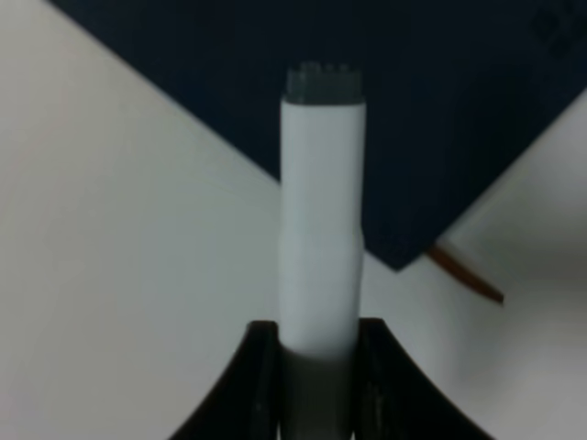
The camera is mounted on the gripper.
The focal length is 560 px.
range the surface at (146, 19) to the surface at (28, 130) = 7.3 centimetres
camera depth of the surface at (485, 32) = 19.9 centimetres
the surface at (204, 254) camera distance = 25.2 centimetres
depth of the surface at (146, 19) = 20.1 centimetres
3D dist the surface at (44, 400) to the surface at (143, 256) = 9.8 centimetres
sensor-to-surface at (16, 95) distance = 22.7 centimetres
